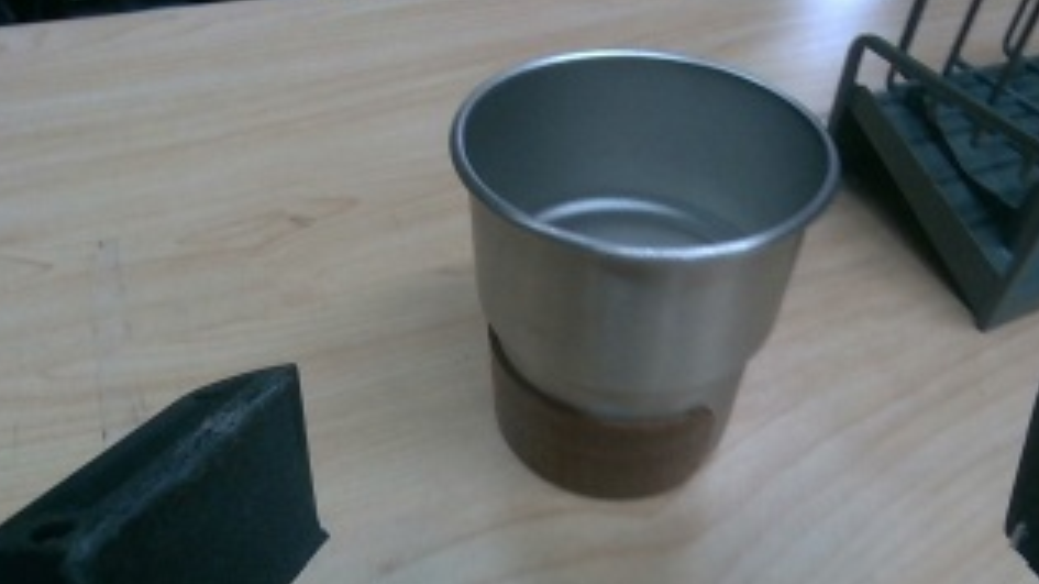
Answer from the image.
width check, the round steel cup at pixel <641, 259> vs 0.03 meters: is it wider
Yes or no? Yes
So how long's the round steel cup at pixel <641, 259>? Around 0.105 meters
